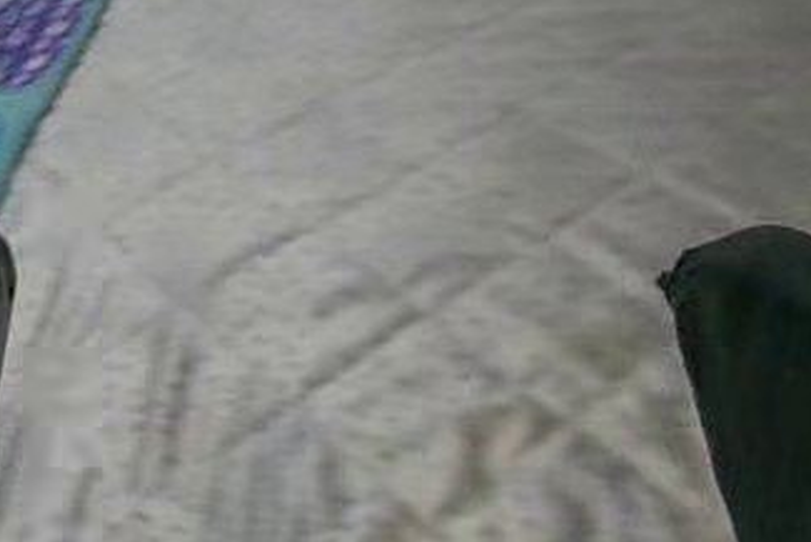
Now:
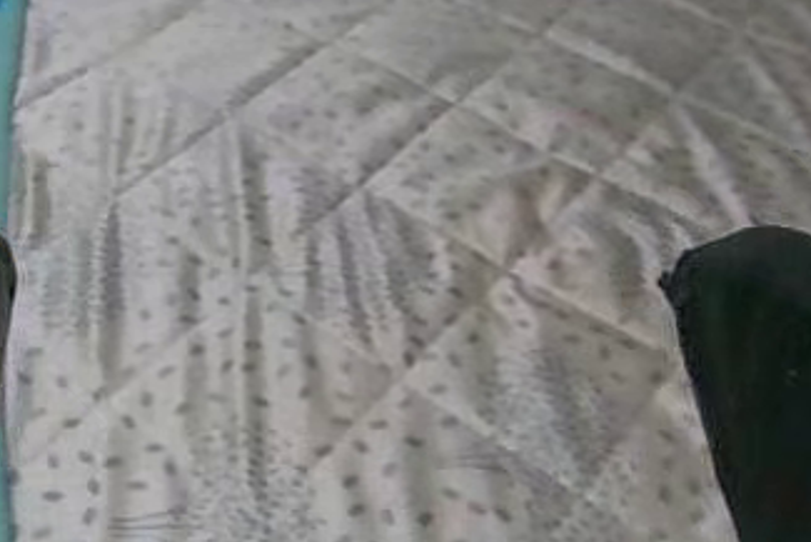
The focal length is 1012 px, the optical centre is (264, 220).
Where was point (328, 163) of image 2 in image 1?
[268, 373]
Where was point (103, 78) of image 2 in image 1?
[67, 251]
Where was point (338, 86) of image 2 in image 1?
[304, 281]
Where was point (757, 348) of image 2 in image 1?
on the gripper
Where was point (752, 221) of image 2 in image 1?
hidden
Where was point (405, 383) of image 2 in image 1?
out of view
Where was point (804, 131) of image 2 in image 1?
out of view
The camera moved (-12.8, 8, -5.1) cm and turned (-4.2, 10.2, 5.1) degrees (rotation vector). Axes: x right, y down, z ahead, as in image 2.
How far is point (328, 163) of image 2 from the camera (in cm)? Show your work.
Match in image 1: (268, 373)
Lens distortion: small
Corrected for the turn = (268, 373) rotated by (4.2, -10.2, -5.1) degrees = (97, 306)
Disparity in x = 97 - 328 = -231 px
Pixels from centre = 97 - 264 = -167 px
Depth = (focal length · move right - pixels from centre · move ahead) / disparity = (1012 · (-12.8) - (-167) · (-5.1)) / (-231) = (-12953.6 - 851.7) / (-231) = -13805.3 / (-231) = 59.8 cm
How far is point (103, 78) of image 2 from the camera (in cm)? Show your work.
Match in image 1: (67, 251)
Lens distortion: small
Corrected for the turn = (67, 251) rotated by (4.2, -10.2, -5.1) degrees = (-128, 203)
Disparity in x = -128 - 103 = -231 px
Pixels from centre = -128 - 264 = -392 px
Depth = (focal length · move right - pixels from centre · move ahead) / disparity = (1012 · (-12.8) - (-392) · (-5.1)) / (-231) = (-12953.6 - 1999.2) / (-231) = -14952.8 / (-231) = 64.7 cm
